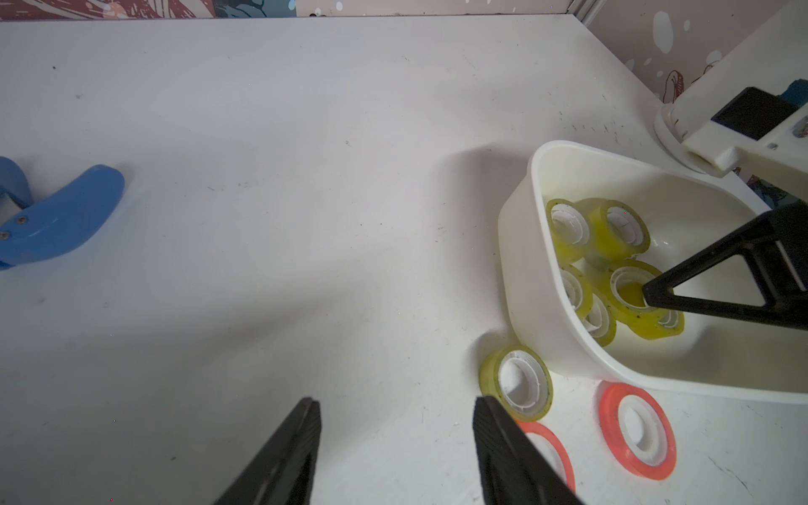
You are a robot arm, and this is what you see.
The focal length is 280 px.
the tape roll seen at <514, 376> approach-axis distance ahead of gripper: 7.4 centimetres
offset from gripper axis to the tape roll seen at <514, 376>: right 8.0 centimetres and down 7.4 centimetres
